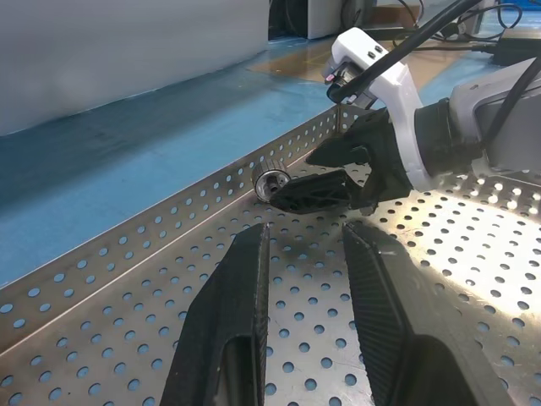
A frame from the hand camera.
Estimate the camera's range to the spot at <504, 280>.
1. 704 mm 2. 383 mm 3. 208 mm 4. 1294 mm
3.
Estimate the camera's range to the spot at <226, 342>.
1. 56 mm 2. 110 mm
1.
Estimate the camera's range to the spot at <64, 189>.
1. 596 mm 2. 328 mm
2.
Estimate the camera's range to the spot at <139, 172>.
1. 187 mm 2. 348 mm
2.
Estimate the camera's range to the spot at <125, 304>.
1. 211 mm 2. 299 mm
1.
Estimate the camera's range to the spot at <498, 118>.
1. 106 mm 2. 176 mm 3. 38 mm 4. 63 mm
2.
